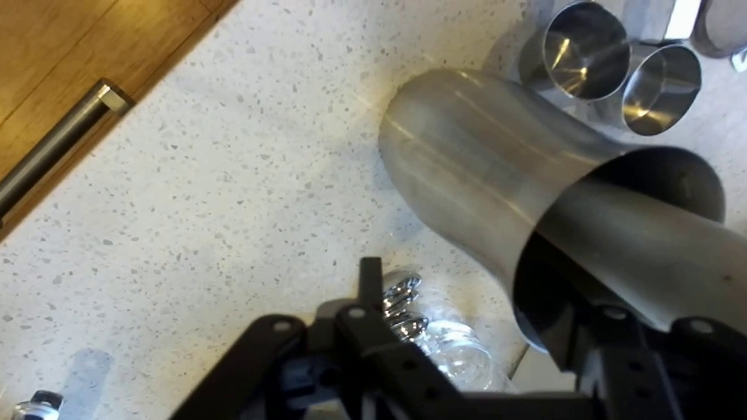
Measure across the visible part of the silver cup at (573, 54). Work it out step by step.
Actual span ≈ 5.3 cm
Edge pixels: (545, 26), (612, 93)
Span in the image = sqrt((612 - 545)^2 + (93 - 26)^2) = 95 px
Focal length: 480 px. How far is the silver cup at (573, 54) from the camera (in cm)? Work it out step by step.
Distance = focal length * actual span / span in the image = 480 * 5.3 / 95 = 26.8 cm
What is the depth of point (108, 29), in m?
1.021
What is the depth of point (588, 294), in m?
0.151
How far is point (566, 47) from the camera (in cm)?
27.4
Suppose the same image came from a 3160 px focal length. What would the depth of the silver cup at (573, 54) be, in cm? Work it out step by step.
Distance = focal length * actual span / span in the image = 3160 * 5.3 / 95 = 176.3 cm
